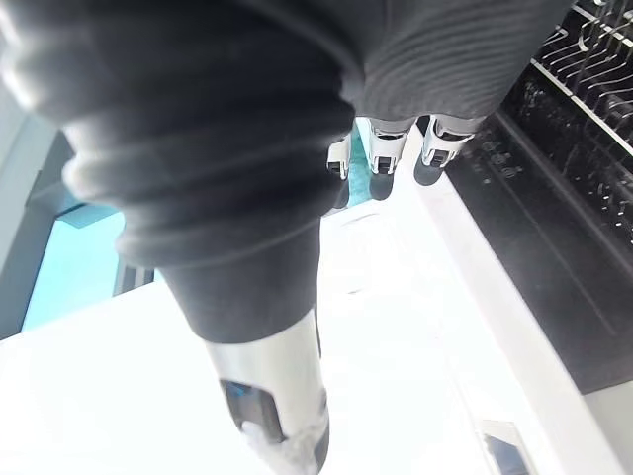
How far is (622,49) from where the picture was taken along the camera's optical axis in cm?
38.6

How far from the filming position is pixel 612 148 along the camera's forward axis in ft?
1.160

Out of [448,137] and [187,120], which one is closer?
[187,120]

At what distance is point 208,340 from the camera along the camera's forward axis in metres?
0.068

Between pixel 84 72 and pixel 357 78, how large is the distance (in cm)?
5.0

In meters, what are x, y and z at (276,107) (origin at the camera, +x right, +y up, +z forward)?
(-0.005, 0.024, 0.051)

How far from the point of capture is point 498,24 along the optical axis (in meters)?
0.063

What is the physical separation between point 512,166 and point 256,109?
16.77 inches

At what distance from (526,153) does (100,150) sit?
0.464 meters

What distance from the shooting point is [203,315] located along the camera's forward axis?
0.064 meters

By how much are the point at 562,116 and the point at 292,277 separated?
1.656 feet

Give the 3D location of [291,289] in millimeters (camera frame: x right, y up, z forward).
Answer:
(-4, -9, 65)

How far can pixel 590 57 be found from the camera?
16.14 inches

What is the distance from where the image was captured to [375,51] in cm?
6.7

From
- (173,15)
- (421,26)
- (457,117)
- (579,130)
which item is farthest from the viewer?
(579,130)

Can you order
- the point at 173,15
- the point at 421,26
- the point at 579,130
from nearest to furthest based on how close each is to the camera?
1. the point at 173,15
2. the point at 421,26
3. the point at 579,130

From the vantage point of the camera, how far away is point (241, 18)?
0.151 feet

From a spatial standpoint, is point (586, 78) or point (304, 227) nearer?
point (304, 227)

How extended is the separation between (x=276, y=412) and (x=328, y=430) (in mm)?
24

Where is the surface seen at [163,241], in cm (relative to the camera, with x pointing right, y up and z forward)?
(-2.6, 0.1, 5.4)

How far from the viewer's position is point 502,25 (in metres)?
0.064

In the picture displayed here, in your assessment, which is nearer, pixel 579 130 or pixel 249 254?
pixel 249 254

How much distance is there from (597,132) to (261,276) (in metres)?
0.506
